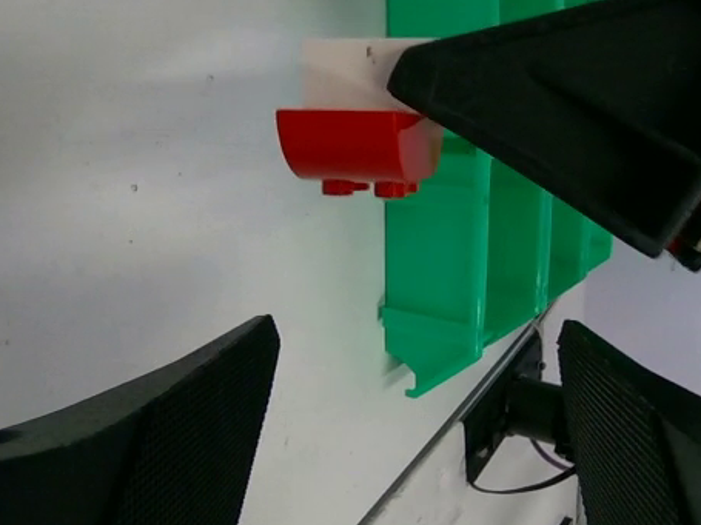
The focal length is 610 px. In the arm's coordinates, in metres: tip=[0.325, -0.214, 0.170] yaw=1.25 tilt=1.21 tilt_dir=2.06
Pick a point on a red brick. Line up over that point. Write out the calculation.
Red brick: pixel (356, 147)
Where the gripper would land: (56, 270)
Offset right in the picture ≈ 0.003 m
Offset up in the picture ≈ 0.045 m
Picture right, in the arm's axes = (cos(yaw), sin(yaw)) = (cos(1.25), sin(1.25)) = (0.315, 0.949)
Picture up, in the arm's axes = (-sin(yaw), cos(yaw)) = (-0.949, 0.315)
Move = offset right * picture right + offset up * picture up = 0.003 * (0.315, 0.949) + 0.045 * (-0.949, 0.315) = (-0.042, 0.017) m
Target = tip + move = (0.325, -0.214) + (-0.042, 0.017) = (0.283, -0.197) m
Distance to move = sqrt((-0.042)^2 + 0.017^2) = 0.045 m
Lined up already (within 0.02 m)? 0.045 >= 0.02, so no
